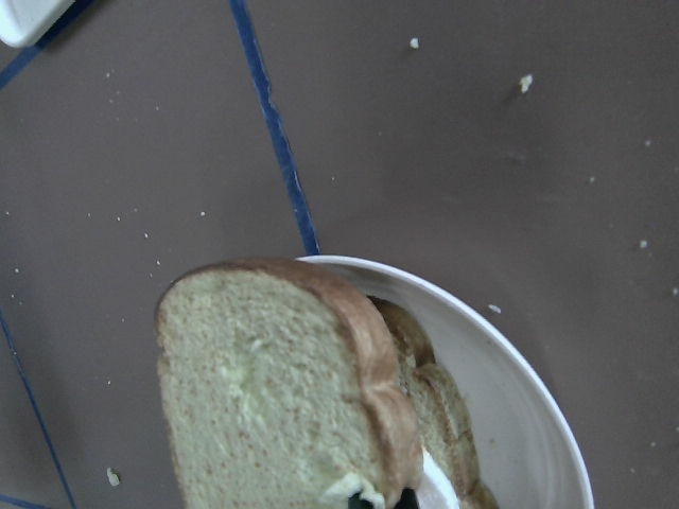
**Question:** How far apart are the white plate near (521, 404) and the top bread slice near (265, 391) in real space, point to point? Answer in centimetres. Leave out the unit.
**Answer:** 11.5

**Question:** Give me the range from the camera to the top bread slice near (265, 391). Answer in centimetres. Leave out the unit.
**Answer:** 15.8

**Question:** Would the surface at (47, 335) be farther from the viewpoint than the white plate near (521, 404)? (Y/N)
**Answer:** Y

